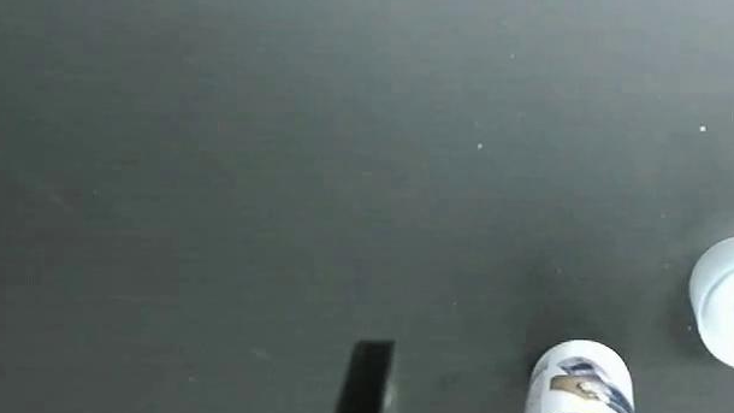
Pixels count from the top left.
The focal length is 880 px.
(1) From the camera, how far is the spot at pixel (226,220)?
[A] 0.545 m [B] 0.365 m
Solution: A
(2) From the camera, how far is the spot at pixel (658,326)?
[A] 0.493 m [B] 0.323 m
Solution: A
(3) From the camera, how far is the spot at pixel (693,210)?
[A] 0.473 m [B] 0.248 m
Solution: A
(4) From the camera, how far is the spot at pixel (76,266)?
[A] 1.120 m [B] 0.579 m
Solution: B
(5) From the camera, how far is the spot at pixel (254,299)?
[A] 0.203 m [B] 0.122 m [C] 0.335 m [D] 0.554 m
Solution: D
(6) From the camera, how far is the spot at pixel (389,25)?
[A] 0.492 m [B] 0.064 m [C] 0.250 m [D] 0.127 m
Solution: A
